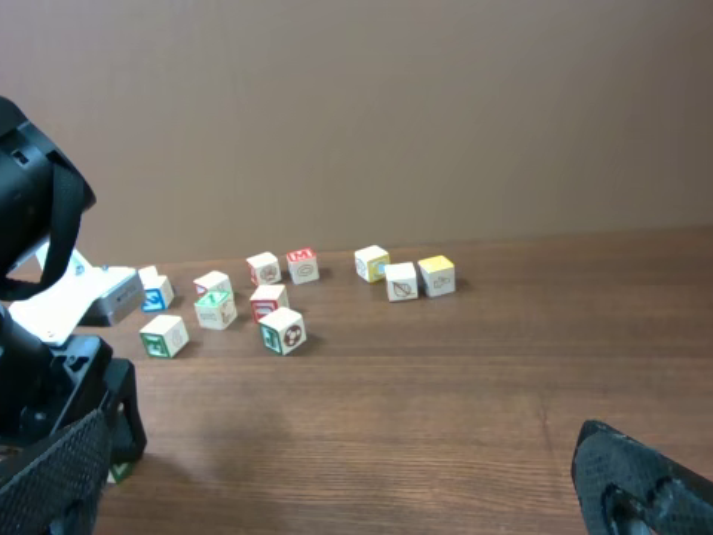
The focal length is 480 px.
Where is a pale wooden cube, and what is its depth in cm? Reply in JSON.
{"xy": [281, 324], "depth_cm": 44.3}
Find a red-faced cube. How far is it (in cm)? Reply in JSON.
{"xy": [268, 297], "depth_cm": 49.0}
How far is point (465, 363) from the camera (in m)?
0.401
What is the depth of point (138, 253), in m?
0.695
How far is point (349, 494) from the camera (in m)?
0.301
